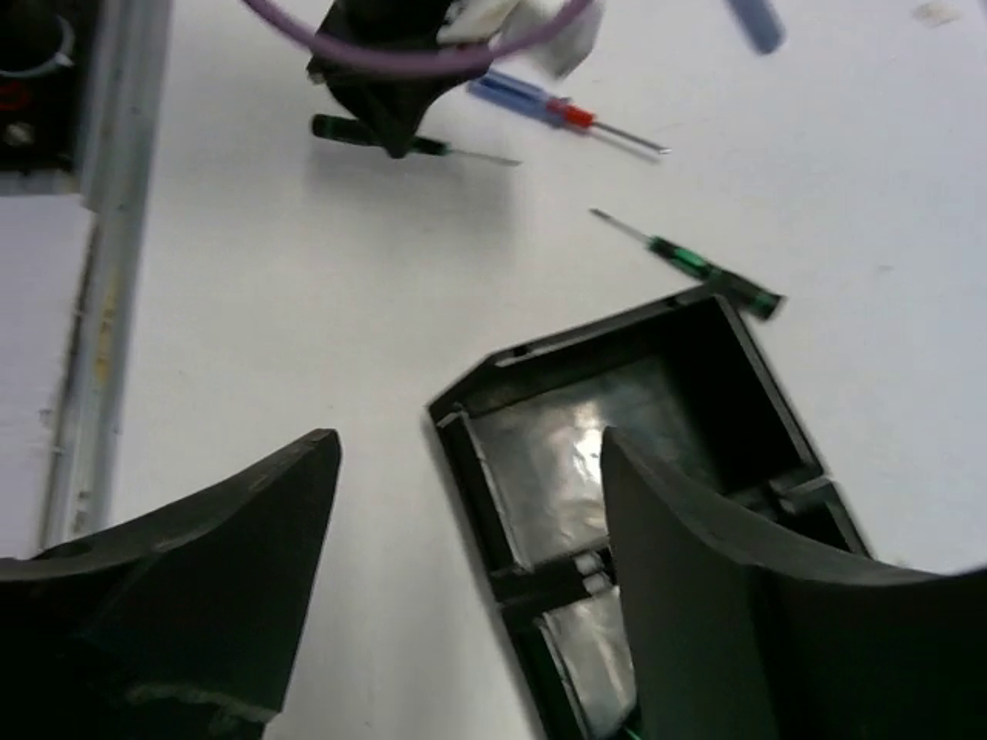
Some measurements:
1. Straight-line from the fingertips, is the matching green-marked screwdriver at (327, 127) at most 20 centimetres away?
no
2. If we drive the gripper forward 42 centimetres, do the fingertips stop short of the point where they'd be even with the black tray at (670, 370)?
no
3. What horizontal direction, left or right, takes the black tray at (670, 370) to the matching green-marked screwdriver at (327, 127) in this picture?
left
4. Is the matching green-marked screwdriver at (327, 127) down or up from the black tray at (670, 370) as it appears in the image?
up
